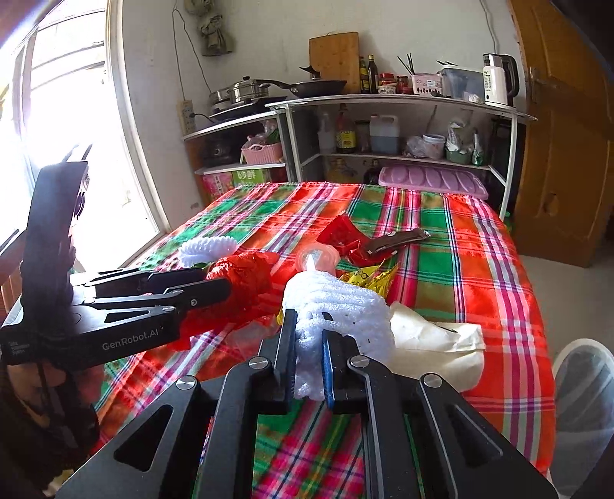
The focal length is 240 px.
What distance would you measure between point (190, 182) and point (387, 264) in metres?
1.418

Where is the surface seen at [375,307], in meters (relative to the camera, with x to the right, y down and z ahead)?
(0.033, 0.024, 0.109)

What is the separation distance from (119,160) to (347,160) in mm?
1364

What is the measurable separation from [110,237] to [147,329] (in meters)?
1.471

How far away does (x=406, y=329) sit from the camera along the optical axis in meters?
0.150

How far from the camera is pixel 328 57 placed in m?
0.958

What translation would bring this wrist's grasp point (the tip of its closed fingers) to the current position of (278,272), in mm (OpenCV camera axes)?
(-33, -20, 146)

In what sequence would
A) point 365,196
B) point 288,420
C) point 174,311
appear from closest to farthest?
point 174,311 < point 288,420 < point 365,196

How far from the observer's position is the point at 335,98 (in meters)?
0.772

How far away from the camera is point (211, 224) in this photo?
416 millimetres

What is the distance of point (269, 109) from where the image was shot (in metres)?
0.982

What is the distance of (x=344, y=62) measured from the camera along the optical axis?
936 millimetres

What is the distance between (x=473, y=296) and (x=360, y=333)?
0.557 feet

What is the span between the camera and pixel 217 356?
0.622ft

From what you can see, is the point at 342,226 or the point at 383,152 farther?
the point at 383,152

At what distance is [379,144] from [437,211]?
938 millimetres

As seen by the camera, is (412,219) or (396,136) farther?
(396,136)

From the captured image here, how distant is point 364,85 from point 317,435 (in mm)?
1391

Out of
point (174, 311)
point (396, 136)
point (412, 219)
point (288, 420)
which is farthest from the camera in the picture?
point (396, 136)

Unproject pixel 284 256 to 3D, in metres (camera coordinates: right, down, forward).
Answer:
(-0.026, -0.003, 0.298)

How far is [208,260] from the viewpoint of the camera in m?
0.263

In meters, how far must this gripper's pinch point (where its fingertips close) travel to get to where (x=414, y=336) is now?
0.074

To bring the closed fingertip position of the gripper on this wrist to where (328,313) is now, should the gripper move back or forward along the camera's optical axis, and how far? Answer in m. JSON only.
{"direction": "back", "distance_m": 0.022}

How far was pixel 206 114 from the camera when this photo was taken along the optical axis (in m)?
1.233

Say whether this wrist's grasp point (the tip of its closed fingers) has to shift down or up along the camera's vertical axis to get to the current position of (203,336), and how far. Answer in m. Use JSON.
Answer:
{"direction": "down", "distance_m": 0.039}

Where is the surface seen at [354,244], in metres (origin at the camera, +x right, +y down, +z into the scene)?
(0.055, -0.016, 0.259)

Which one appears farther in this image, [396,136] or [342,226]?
[396,136]
